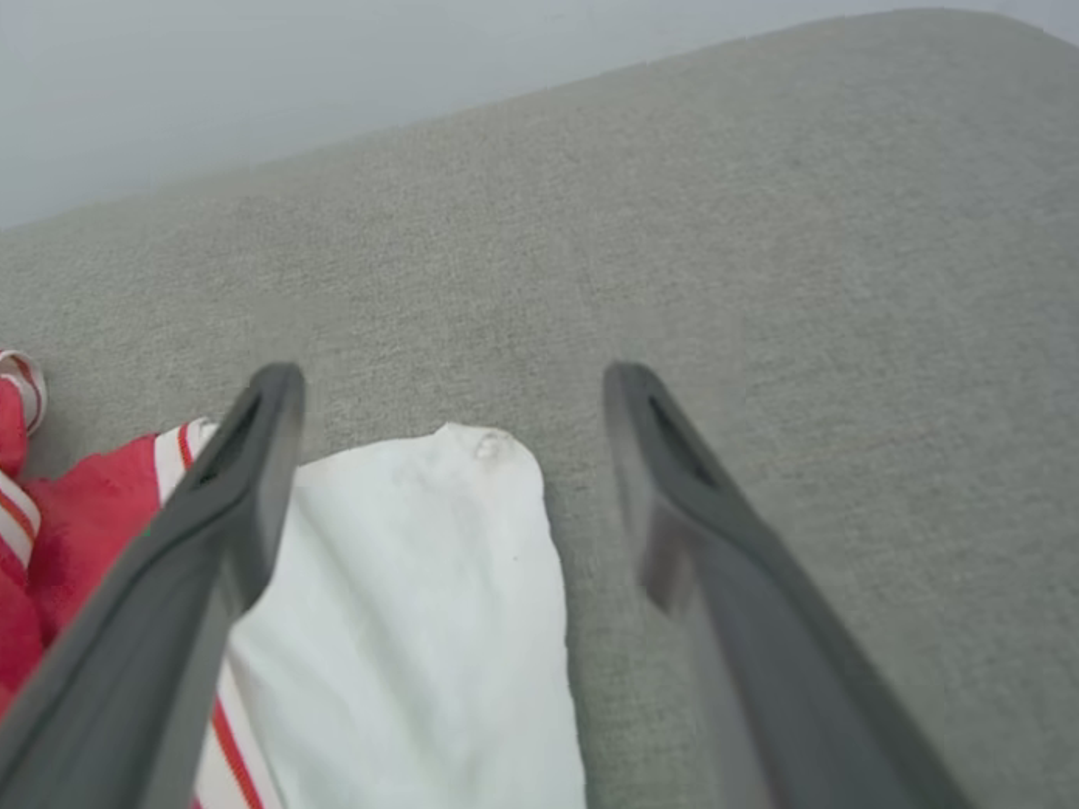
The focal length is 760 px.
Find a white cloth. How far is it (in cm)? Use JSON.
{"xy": [396, 647], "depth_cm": 19.0}
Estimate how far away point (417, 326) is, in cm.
27.2
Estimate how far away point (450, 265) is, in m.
0.294
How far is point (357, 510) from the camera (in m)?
0.216
